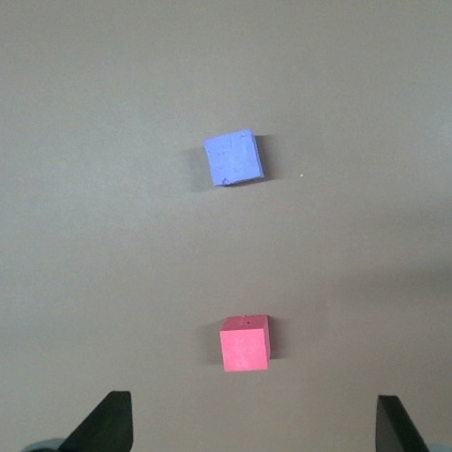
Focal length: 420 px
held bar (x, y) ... can't see any held bar
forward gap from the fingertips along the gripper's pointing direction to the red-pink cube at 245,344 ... 38.8 cm
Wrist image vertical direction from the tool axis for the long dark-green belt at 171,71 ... long dark-green belt not visible
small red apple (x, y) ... small red apple not visible
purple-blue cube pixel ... 232,160
